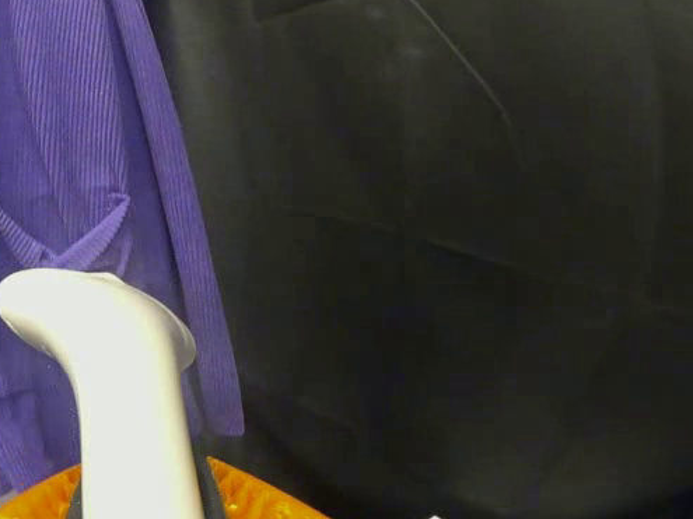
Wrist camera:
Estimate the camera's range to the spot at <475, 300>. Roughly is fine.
22 in
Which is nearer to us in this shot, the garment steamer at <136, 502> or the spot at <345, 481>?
the garment steamer at <136, 502>
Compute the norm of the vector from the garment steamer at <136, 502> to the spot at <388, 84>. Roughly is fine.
23 in
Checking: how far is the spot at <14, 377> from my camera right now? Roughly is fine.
8 in
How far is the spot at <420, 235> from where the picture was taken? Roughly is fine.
23 in
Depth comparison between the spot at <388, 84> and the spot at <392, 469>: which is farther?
the spot at <392, 469>
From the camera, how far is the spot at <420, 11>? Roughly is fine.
19 in
